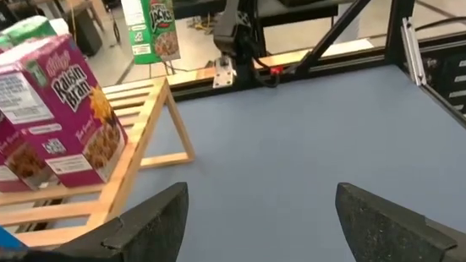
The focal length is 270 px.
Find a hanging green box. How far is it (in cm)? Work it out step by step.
Pixel: (150, 26)
Endpoints: (129, 29), (174, 21)
Apparent size = sqrt((174 - 129)**2 + (29 - 21)**2) = 46 px
True size ~ 7.5 cm
Depth = focal length * true size / apparent size = 270 * 7.5 / 46 = 44.0 cm
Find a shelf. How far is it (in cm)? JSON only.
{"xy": [147, 135], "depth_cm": 33.1}
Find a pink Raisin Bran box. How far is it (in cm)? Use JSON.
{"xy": [51, 118], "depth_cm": 21.0}
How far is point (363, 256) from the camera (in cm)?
8.7
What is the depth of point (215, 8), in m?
0.980
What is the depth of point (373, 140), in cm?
47.6
